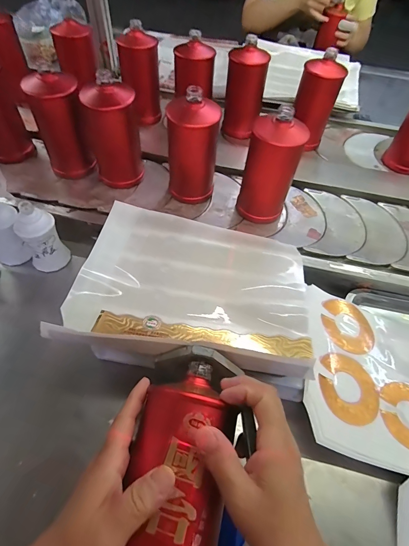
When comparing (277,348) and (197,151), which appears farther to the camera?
(197,151)

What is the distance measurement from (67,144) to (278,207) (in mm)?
417

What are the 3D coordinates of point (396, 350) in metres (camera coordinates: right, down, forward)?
(0.292, 0.118, 0.459)

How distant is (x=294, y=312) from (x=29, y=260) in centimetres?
44.1

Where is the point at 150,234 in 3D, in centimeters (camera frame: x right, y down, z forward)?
(-8.7, -6.2, 48.4)

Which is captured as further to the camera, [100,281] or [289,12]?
[289,12]

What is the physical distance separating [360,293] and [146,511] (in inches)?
17.43

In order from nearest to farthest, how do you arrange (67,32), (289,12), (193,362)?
(193,362) → (67,32) → (289,12)

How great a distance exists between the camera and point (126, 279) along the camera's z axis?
431mm

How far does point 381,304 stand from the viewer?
1.662 ft

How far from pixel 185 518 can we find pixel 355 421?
246 mm

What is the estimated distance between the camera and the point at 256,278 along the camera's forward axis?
455 mm

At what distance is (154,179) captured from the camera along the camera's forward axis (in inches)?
24.73

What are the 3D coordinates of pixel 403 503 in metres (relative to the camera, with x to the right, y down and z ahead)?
(0.217, 0.250, 0.329)

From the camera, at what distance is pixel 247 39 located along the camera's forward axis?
633 millimetres

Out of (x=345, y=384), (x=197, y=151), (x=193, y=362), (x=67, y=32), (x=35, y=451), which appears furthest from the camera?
(x=67, y=32)

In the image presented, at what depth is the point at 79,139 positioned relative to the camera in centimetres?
56.7

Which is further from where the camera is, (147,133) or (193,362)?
(147,133)

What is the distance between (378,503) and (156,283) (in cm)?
37.1

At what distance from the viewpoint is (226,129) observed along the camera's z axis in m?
0.756

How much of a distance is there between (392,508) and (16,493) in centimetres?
40.9

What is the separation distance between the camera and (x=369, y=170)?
679 mm

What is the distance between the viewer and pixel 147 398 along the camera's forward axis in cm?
28.2
